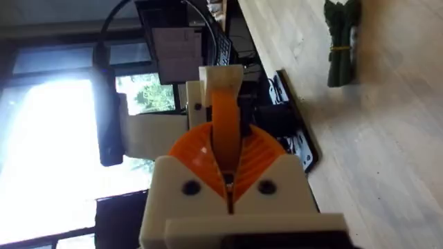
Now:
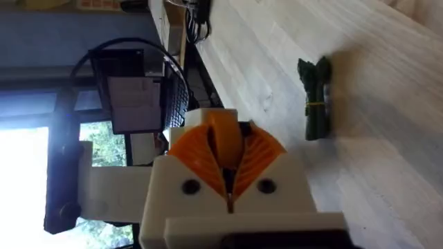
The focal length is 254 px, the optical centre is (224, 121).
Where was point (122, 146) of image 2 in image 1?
[172, 97]
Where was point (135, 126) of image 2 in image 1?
[180, 77]
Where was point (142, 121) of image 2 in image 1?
[186, 72]
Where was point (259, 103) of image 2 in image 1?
[290, 50]
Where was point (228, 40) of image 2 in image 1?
out of view
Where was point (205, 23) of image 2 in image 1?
out of view
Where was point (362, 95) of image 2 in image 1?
[389, 38]
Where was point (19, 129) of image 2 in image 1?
[84, 81]
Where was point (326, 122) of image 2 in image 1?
[351, 68]
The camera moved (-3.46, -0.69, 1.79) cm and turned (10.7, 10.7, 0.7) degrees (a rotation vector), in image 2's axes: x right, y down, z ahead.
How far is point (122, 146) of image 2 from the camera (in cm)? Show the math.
Same point in image 1: (172, 97)
Lens distortion: small
Corrected for the turn = (172, 97) rotated by (-10.7, -10.7, -0.7) degrees = (120, 146)
Disparity in x = 120 - 122 = -2 px, too small to triangulate
Depth by eye: about 318.8 cm
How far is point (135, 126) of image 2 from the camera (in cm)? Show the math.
Same point in image 1: (180, 77)
Lens distortion: small
Corrected for the turn = (180, 77) rotated by (-10.7, -10.7, -0.7) degrees = (130, 125)
Disparity in x = 130 - 135 = -5 px, too small to triangulate
Depth by eye: about 120.5 cm
